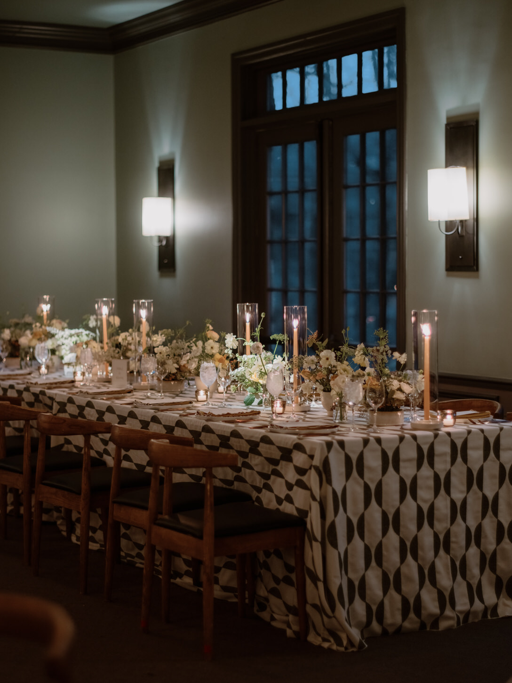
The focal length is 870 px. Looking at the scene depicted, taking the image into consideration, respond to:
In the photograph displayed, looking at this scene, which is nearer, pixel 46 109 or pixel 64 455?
pixel 64 455

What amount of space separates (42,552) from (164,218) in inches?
145

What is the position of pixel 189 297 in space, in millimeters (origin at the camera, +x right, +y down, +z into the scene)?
(-582, -384, 7629)

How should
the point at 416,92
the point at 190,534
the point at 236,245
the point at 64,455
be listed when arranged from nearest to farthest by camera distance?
the point at 190,534 → the point at 64,455 → the point at 416,92 → the point at 236,245

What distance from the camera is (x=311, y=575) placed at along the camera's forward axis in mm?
3471

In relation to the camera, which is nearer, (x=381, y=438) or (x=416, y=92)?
(x=381, y=438)

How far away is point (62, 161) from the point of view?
26.7ft

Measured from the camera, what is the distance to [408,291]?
5762mm

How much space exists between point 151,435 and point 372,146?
3.37 metres

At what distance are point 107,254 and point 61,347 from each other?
2649mm

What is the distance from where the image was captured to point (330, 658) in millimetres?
3326

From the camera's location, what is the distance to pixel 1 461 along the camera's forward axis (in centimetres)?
475

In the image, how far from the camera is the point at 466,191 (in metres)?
5.30

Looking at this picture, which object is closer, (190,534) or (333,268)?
(190,534)

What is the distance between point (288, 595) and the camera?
3650mm

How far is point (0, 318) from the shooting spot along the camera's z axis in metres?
7.46

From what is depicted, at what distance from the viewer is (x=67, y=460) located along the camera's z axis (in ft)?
14.9

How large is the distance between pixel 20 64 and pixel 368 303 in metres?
3.99

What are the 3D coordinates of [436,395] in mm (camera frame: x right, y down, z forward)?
(779, 233, 3768)

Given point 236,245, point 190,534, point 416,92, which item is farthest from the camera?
point 236,245

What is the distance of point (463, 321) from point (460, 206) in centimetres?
70

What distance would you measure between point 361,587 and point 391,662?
12.4 inches

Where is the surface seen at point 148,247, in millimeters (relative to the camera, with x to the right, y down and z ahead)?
(-993, -867, 8062)
